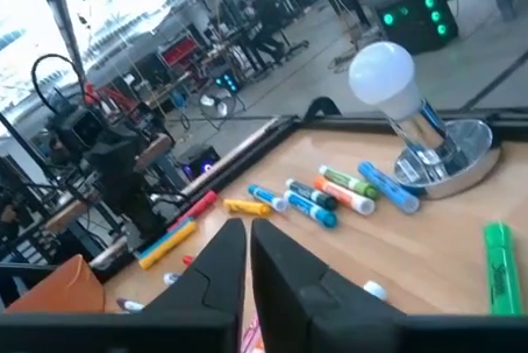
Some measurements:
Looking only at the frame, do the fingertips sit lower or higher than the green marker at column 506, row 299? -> Higher
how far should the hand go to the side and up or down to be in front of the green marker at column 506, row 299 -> Right: 165 mm, then down: 92 mm
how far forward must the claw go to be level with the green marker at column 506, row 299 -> 89 mm
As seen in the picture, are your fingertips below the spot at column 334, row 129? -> Yes
